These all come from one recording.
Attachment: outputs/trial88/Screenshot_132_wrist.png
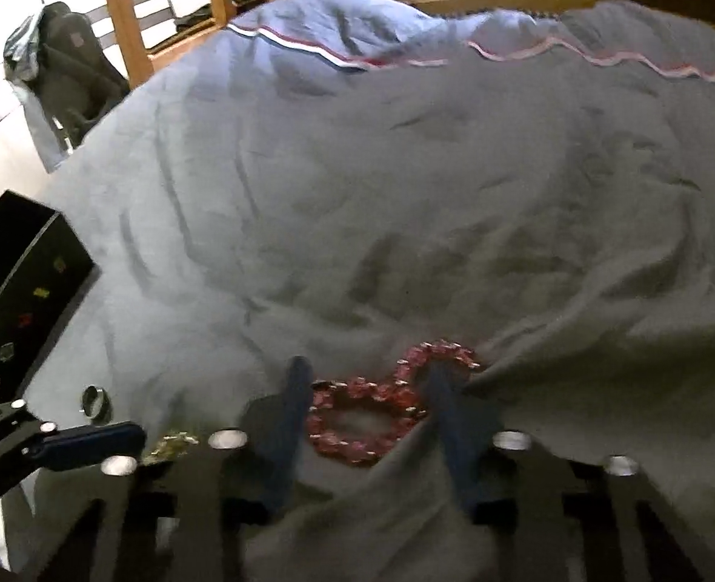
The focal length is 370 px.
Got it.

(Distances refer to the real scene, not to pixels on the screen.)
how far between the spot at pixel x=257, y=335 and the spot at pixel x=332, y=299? 38 mm
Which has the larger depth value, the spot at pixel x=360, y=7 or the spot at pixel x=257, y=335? The spot at pixel x=360, y=7.
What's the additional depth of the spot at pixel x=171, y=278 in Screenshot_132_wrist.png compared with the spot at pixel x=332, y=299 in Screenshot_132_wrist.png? 44 mm, approximately.
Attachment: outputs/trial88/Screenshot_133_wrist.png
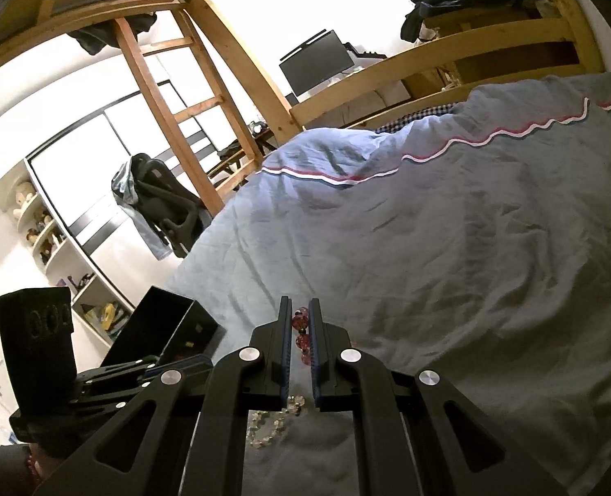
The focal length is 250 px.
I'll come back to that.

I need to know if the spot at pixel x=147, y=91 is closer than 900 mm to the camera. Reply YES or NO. YES
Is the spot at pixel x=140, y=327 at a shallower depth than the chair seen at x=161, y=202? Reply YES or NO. YES
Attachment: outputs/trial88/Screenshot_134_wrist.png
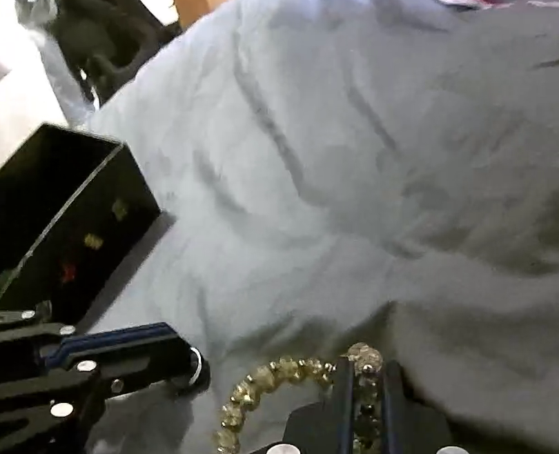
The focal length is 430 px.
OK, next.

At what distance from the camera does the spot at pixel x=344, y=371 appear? I'd say 113 mm.
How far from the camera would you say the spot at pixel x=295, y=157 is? It's 244 mm away.
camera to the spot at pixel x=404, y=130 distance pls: About 216 mm from the camera.
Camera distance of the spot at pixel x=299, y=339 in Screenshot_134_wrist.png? The spot at pixel x=299, y=339 in Screenshot_134_wrist.png sits about 150 mm away.
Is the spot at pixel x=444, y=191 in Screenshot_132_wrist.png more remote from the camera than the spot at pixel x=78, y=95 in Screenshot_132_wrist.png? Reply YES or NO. NO
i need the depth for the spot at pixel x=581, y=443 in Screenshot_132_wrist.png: I'd say 88 mm.
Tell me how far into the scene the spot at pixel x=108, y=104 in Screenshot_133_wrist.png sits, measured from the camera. Depth: 1577 mm.
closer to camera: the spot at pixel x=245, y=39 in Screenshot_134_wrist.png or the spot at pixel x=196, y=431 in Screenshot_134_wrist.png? The spot at pixel x=196, y=431 in Screenshot_134_wrist.png is closer to the camera.
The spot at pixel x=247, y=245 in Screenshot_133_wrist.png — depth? That's 412 mm.
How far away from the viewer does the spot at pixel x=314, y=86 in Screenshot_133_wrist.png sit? Depth: 1597 mm.
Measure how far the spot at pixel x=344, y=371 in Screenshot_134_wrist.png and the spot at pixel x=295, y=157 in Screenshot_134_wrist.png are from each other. About 154 mm apart.
